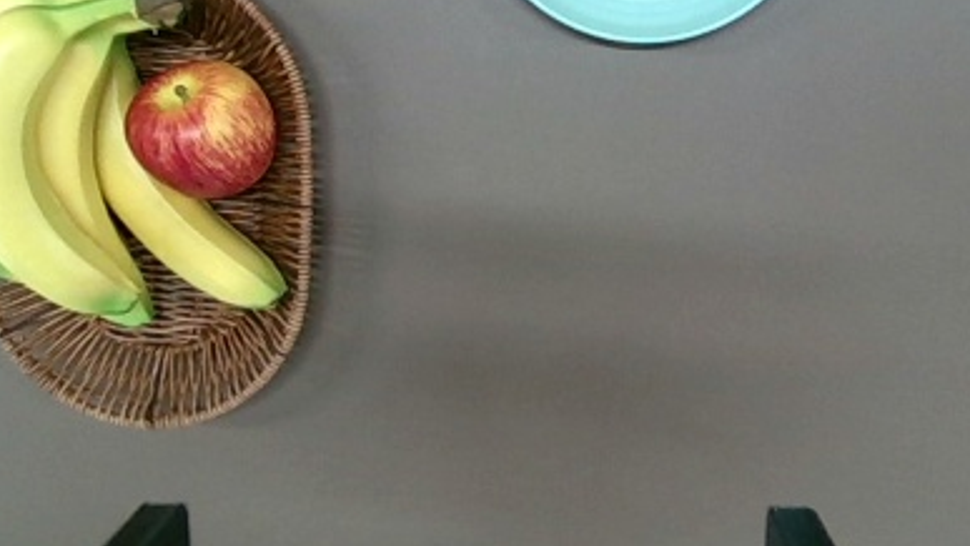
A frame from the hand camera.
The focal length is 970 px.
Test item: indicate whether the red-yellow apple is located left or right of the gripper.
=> left
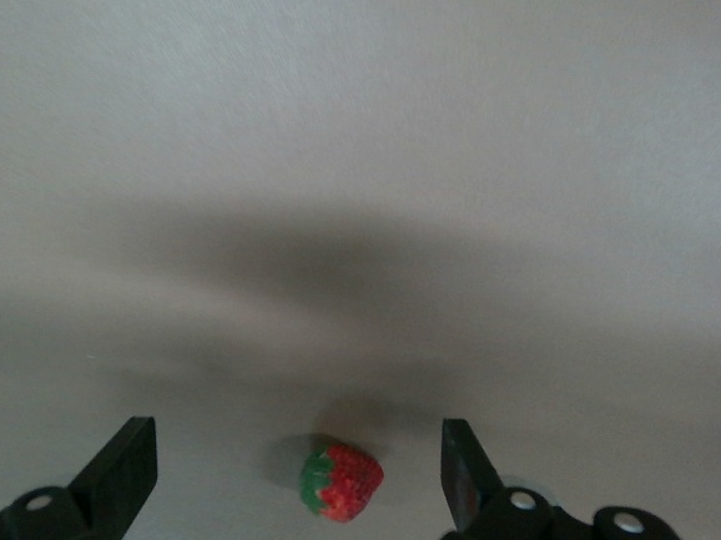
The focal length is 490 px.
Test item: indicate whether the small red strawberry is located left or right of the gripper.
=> right
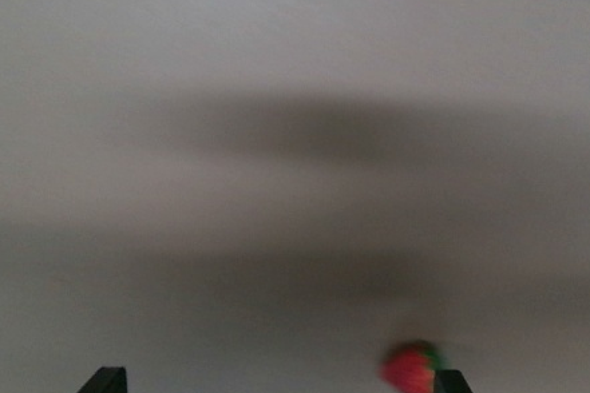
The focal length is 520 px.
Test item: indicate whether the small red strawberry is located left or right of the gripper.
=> right
